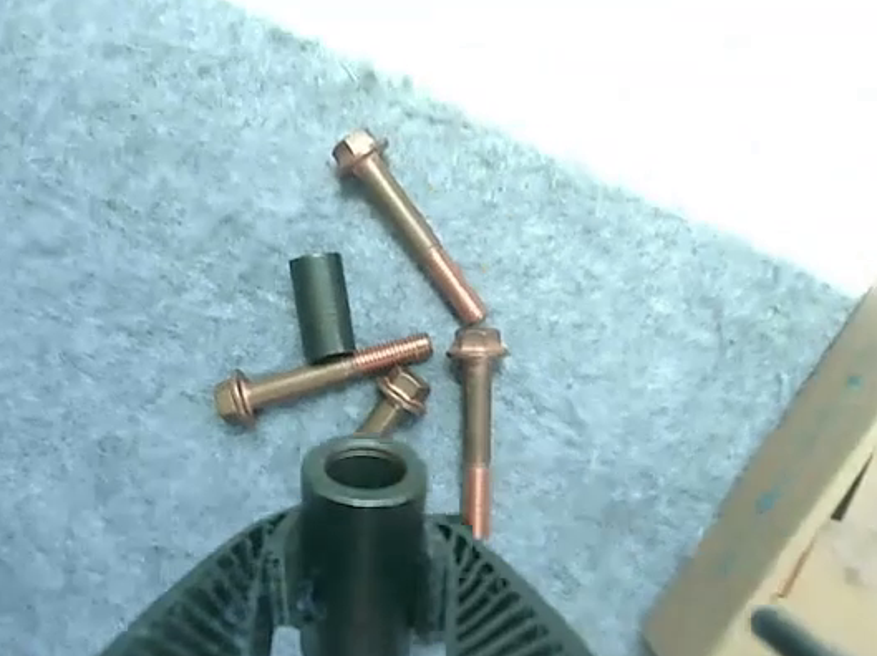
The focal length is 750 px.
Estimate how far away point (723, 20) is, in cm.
24.8
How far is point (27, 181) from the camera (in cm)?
26.4
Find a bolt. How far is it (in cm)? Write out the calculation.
Location: (358, 153)
Opposite edges: (345, 136), (485, 306)
Span in the image = √((485 − 345)² + (306 − 136)²) = 220 px
Physical span ≈ 7.2 cm
Distance from the camera = focal length × physical span ÷ span in the image = 750 × 7.2 ÷ 220 = 24.5 cm
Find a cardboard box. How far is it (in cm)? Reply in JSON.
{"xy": [808, 537], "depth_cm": 20.9}
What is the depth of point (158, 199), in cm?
26.2
